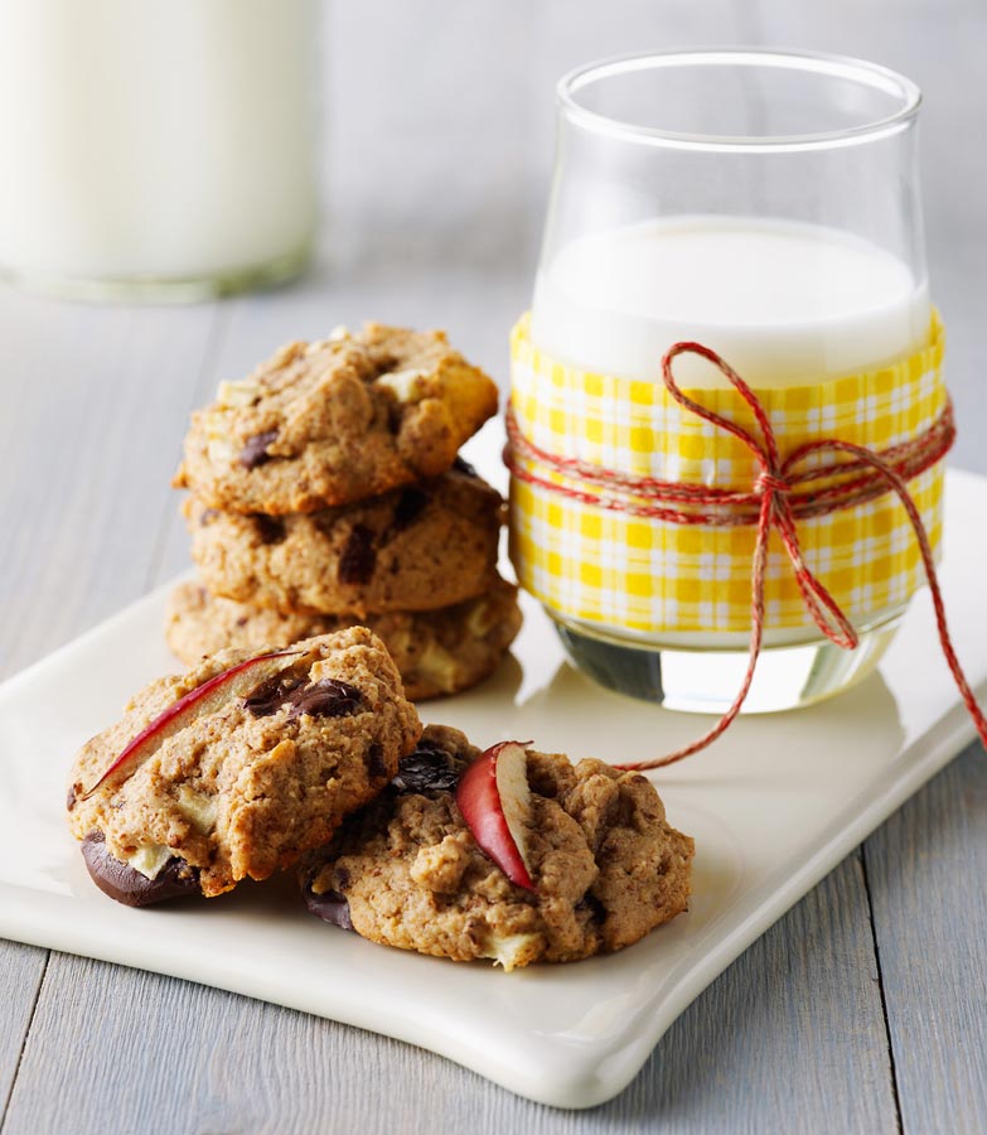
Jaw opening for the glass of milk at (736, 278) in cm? 6
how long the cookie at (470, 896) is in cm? 6
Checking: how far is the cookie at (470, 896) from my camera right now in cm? 39
